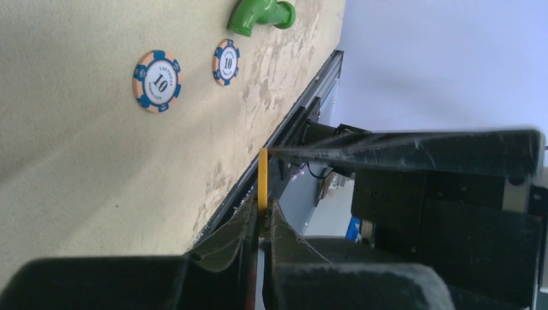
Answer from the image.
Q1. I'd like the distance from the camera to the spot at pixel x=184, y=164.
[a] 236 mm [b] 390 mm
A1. a

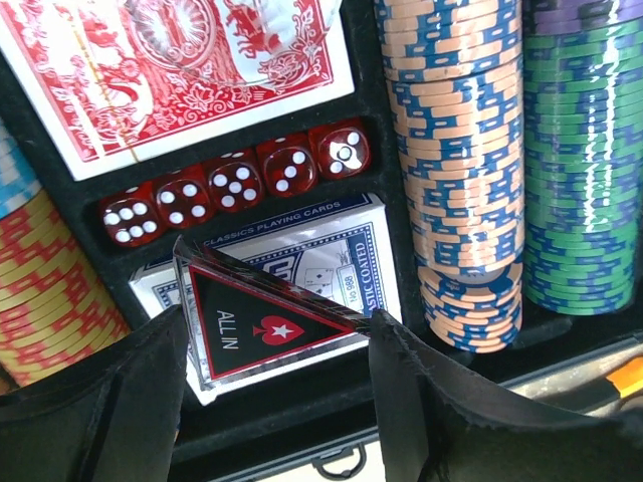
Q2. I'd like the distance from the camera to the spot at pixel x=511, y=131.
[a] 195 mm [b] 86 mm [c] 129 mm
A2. c

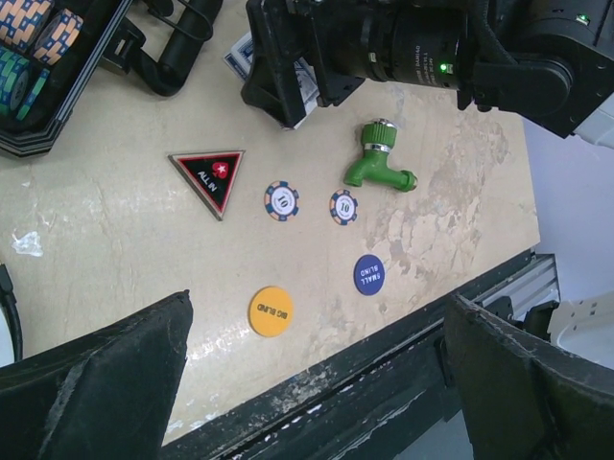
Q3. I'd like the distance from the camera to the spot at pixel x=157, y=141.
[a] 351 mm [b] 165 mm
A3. a

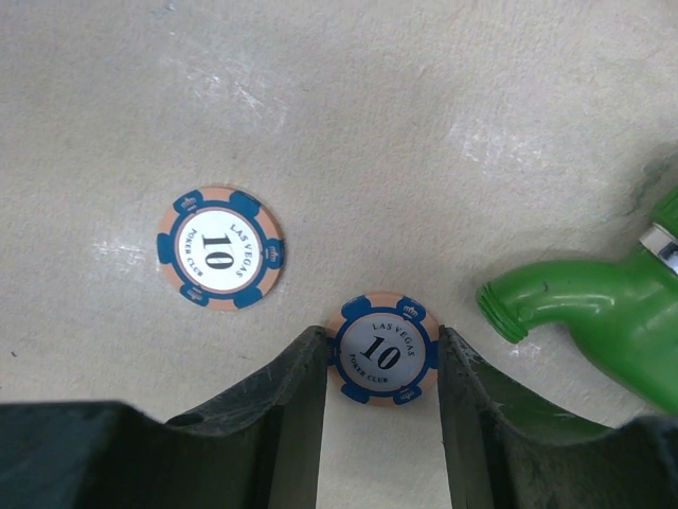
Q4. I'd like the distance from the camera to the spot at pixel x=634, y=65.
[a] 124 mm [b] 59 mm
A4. a

